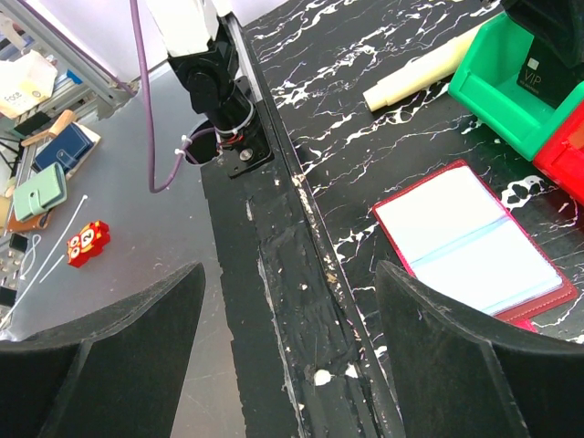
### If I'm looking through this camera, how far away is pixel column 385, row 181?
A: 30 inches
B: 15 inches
B

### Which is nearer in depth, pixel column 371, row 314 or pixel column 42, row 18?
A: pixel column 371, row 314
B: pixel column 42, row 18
A

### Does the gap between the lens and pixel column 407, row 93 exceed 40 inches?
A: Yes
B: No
B

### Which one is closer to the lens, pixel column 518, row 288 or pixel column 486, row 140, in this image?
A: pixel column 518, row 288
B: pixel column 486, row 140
A

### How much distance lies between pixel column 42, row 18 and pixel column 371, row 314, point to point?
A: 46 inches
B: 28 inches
B

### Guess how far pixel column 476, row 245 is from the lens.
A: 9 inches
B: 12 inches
B

